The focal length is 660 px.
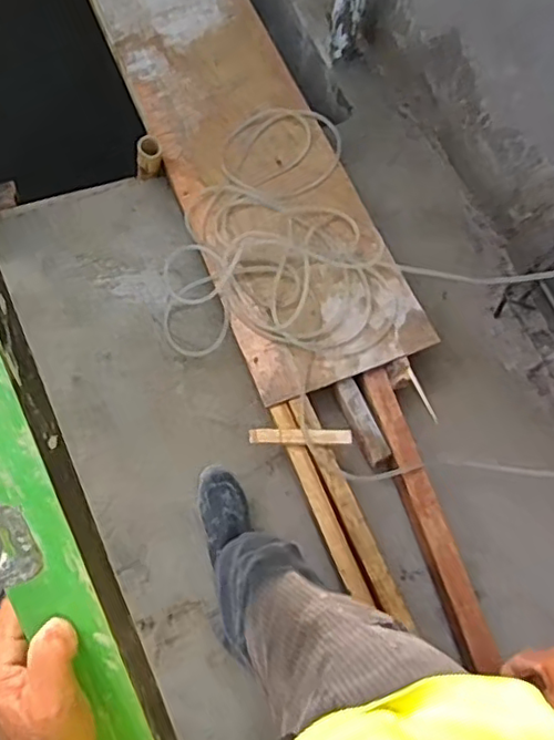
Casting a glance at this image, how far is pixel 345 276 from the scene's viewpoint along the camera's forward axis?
1444mm

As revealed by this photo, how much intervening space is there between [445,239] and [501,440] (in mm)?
489

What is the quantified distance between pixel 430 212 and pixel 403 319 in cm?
41.7

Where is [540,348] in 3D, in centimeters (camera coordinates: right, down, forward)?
(57.1, -5.2, 152.5)

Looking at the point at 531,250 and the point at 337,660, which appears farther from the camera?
the point at 531,250

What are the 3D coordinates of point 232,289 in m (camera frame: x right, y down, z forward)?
(-0.103, -0.180, 1.442)

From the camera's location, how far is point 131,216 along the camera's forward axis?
5.281ft

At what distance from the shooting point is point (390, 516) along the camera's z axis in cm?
137.3

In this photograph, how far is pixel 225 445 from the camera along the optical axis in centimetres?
143.9

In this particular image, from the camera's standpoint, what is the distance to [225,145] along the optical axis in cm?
160.5

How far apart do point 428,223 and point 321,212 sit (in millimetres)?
308

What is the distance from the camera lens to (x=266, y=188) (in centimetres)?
153.7

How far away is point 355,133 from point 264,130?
0.320 metres

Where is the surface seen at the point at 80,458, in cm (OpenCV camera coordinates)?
(-41.0, 18.0, 133.2)

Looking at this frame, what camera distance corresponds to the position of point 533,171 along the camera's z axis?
137.8 centimetres

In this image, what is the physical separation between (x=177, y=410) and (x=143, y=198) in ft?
1.869

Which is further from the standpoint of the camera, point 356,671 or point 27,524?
point 356,671

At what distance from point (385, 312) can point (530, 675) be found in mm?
883

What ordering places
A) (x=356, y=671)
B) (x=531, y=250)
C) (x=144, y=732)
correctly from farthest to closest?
(x=531, y=250) → (x=356, y=671) → (x=144, y=732)

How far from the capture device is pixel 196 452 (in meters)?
1.443

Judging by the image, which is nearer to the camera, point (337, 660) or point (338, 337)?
point (337, 660)

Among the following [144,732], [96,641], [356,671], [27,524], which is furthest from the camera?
[356,671]

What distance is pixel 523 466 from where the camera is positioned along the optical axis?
1485 millimetres
